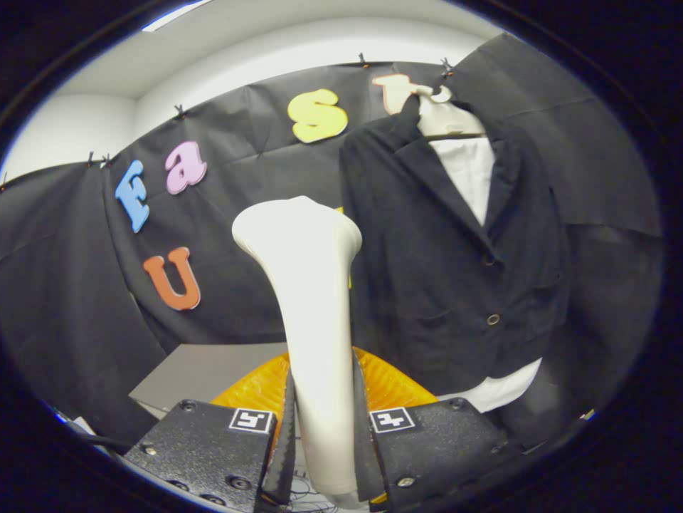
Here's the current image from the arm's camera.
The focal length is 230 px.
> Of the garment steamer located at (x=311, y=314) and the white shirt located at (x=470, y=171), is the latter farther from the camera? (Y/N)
Y
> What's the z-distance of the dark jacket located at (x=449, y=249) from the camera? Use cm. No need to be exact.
33 cm
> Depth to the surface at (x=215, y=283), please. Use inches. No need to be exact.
28 in
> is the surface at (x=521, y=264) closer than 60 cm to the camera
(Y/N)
Y
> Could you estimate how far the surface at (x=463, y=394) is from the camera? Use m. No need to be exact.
0.37 m
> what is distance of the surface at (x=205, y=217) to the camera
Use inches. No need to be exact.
26 in
